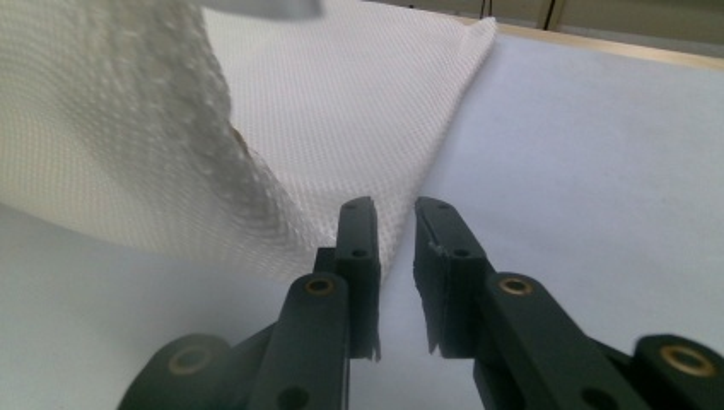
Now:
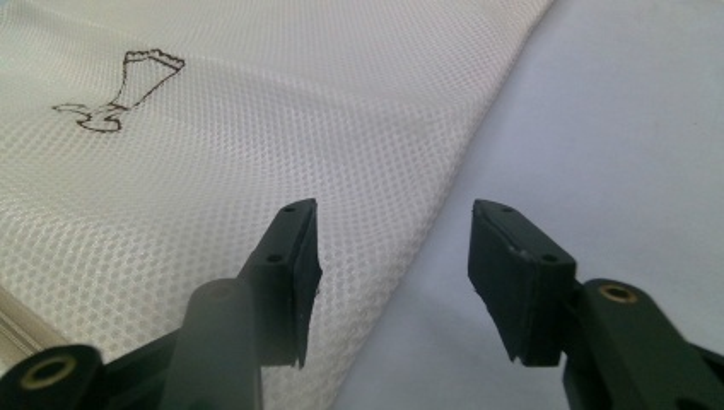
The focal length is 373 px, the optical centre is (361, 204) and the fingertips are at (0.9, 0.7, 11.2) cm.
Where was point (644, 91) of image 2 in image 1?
[561, 142]
